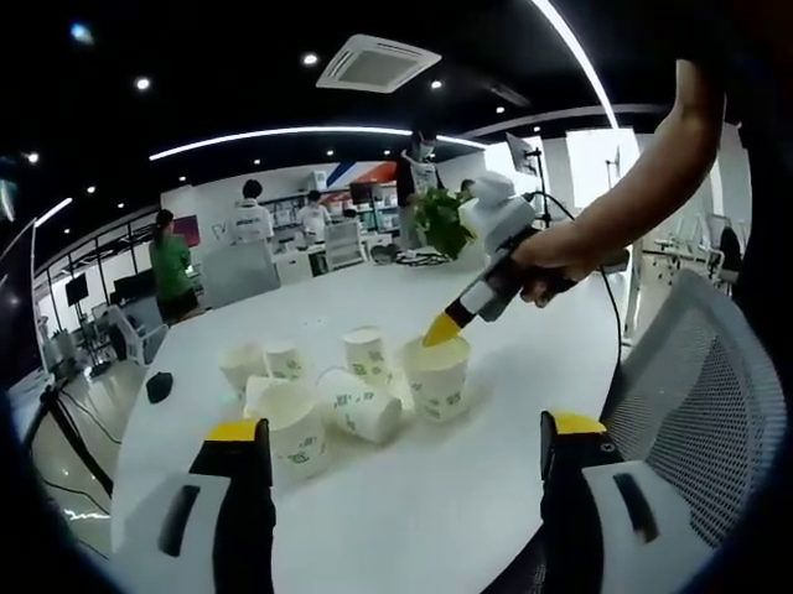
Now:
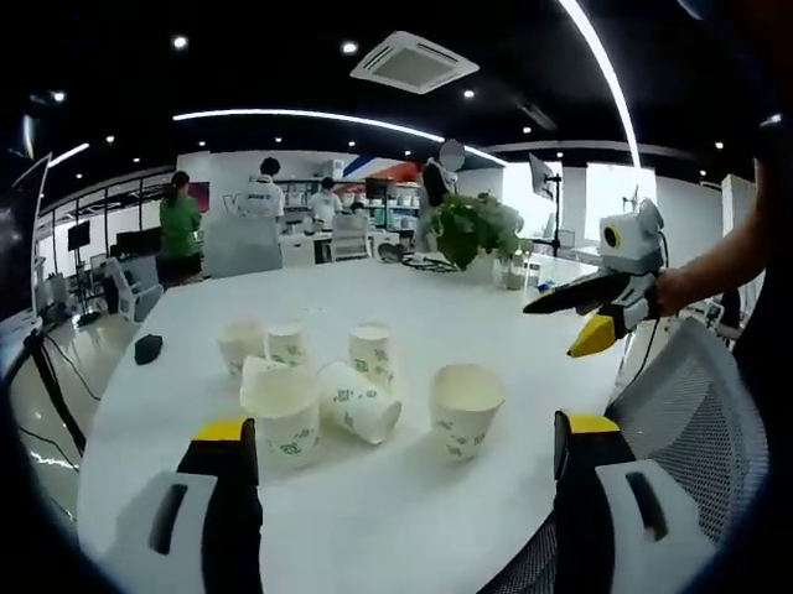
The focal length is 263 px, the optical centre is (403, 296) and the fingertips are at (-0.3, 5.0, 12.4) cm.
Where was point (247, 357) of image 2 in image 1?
[249, 377]
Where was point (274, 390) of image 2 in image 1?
[276, 404]
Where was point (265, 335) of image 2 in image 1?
[264, 355]
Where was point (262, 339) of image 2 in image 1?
[262, 359]
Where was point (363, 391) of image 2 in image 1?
[360, 394]
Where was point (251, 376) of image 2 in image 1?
[254, 395]
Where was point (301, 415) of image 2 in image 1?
[303, 423]
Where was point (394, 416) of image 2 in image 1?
[395, 413]
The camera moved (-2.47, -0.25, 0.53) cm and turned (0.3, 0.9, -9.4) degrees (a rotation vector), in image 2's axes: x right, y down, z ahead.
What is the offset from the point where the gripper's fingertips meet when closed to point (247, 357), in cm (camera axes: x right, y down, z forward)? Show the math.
In image 1: (249, 377)
Lens distortion: too large to triangulate
Estimated depth ≈ 28.4 cm
Right of the camera ≈ -19.7 cm
Down from the camera ≈ 7.7 cm
From the fingertips = (right, down, depth) - fingertips = (-19.7, 7.7, 28.4) - (-0.3, 5.0, 12.4) = (-19.4, 2.7, 16.0) cm
Would the fingertips close on that exact spot? no
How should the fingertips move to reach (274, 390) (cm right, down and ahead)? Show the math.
In image 1: (276, 404)
Lens distortion: too large to triangulate
Estimated depth ≈ 21.0 cm
Right of the camera ≈ -11.8 cm
Down from the camera ≈ 8.7 cm
From the fingertips = (right, down, depth) - fingertips = (-11.8, 8.7, 21.0) - (-0.3, 5.0, 12.4) = (-11.5, 3.7, 8.6) cm
Would the fingertips close on that exact spot? no
